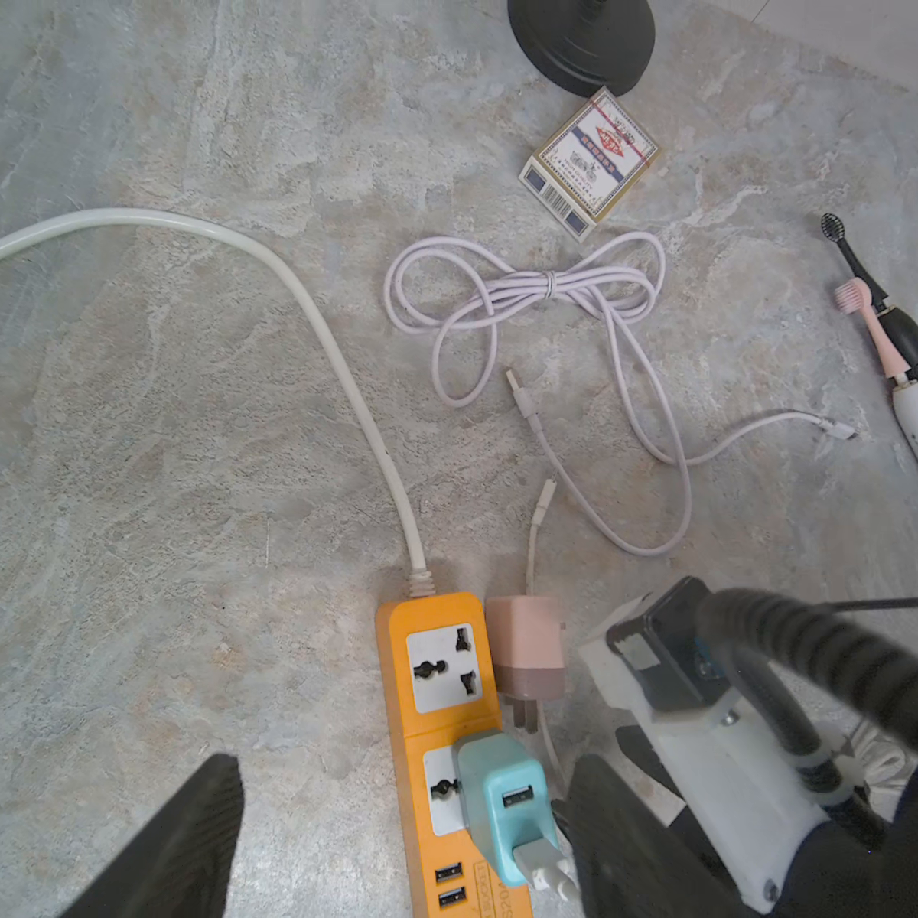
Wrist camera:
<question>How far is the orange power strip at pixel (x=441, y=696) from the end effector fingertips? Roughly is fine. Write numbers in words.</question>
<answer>Fifteen centimetres.</answer>
